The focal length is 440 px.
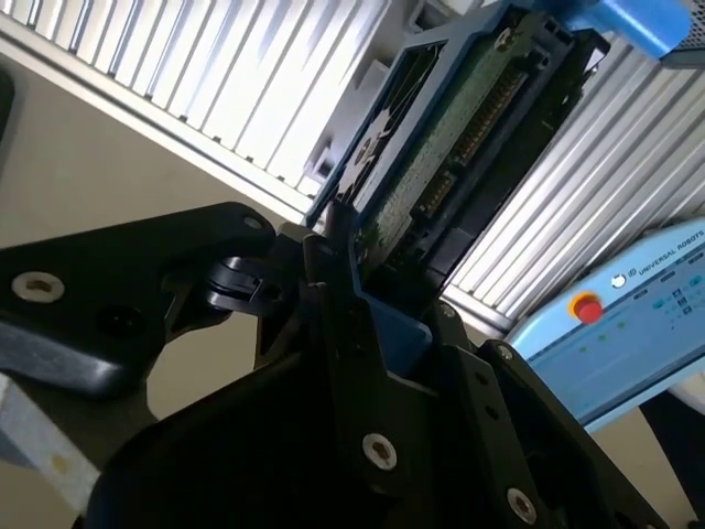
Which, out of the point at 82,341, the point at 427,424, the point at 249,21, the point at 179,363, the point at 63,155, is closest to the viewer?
the point at 82,341

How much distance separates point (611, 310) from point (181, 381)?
144.4 cm

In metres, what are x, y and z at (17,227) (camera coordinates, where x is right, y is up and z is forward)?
(-1.077, 0.112, 1.393)

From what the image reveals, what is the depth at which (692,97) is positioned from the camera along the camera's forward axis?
17.80 inches

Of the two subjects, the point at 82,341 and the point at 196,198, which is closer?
the point at 82,341

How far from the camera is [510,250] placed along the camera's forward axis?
530 mm

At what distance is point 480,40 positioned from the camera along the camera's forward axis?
0.429ft

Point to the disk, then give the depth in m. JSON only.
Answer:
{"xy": [442, 142], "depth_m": 0.125}

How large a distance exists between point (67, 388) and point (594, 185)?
546 mm

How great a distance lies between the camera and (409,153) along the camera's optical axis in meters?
0.141

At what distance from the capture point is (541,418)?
0.100m

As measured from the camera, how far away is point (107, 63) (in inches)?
17.61

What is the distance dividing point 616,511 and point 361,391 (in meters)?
0.053

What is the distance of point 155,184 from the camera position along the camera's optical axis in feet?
4.344

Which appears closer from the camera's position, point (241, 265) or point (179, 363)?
point (241, 265)

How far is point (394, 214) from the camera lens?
0.434ft

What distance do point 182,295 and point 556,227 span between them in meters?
0.507

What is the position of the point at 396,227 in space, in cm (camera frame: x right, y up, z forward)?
(1.3, 1.0, 12.9)
